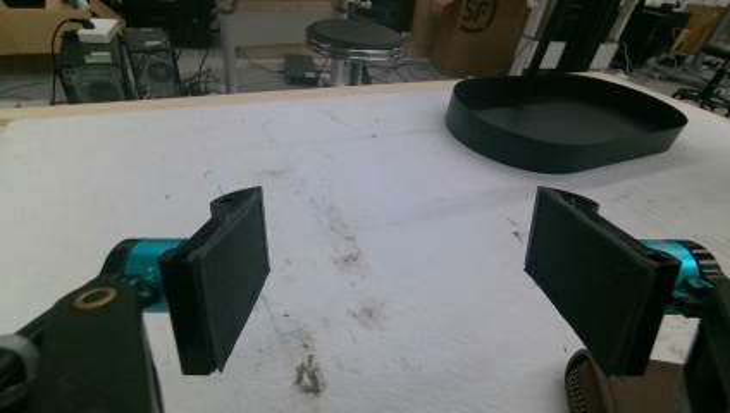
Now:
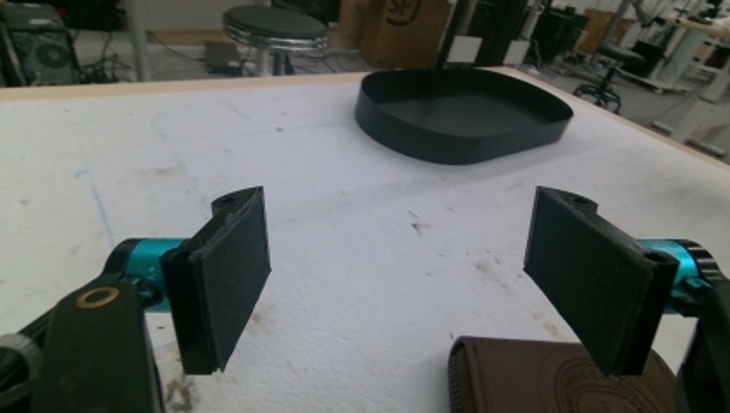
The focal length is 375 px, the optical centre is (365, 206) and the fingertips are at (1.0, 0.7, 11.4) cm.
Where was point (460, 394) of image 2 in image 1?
[587, 409]
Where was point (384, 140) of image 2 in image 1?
[477, 147]
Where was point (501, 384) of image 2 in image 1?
[633, 405]
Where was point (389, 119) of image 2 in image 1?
[484, 126]
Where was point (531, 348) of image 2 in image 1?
[664, 371]
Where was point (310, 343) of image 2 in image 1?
[422, 342]
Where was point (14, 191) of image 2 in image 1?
[160, 188]
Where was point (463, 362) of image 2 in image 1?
[589, 376]
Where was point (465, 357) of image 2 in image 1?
[591, 371]
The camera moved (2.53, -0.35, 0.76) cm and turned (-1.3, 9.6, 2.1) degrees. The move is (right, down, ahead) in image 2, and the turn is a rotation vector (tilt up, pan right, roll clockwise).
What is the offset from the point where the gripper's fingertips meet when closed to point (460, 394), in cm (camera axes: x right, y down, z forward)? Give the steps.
In image 1: (587, 409)
Lens distortion: small
With the camera's turn undone = (587, 409) rotated by (1.3, -9.6, -2.1) degrees = (514, 376)
Shift in x = 514 - 460 = 54 px
Pixels from centre = 514 - 365 = 149 px
Depth = (focal length · move right - pixels from centre · move ahead) / shift = (375 · 2.53 - 149 · 0.76) / 54 = (948.75 - 113.24) / 54 = 835.51 / 54 = 15.5 cm
Right of the camera = (x - centre x) · depth / focal length = (460 - 365) · 15.5 / 375 = 3.9 cm
Down from the camera = (y - centre y) · depth / focal length = (394 - 206) · 15.5 / 375 = 7.8 cm
From the fingertips = (right, down, depth) - fingertips = (3.9, 7.8, 15.5) - (1.0, 0.7, 11.4) = (2.9, 7.1, 4.1) cm
Is that point where the fingertips would close? no
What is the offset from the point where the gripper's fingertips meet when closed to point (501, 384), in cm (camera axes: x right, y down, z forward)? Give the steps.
In image 1: (633, 405)
Lens distortion: small
With the camera's turn undone = (633, 405) rotated by (1.3, -9.6, -2.1) degrees = (551, 368)
Shift in x = 551 - 501 = 50 px
Pixels from centre = 551 - 365 = 186 px
Depth = (focal length · move right - pixels from centre · move ahead) / shift = (375 · 2.53 - 186 · 0.76) / 50 = (948.75 - 141.36) / 50 = 807.39 / 50 = 16.1 cm
Right of the camera = (x - centre x) · depth / focal length = (501 - 365) · 16.1 / 375 = 5.8 cm
Down from the camera = (y - centre y) · depth / focal length = (384 - 206) · 16.1 / 375 = 7.6 cm
From the fingertips = (right, down, depth) - fingertips = (5.8, 7.6, 16.1) - (1.0, 0.7, 11.4) = (4.8, 6.9, 4.7) cm
Is that point where the fingertips would close? no
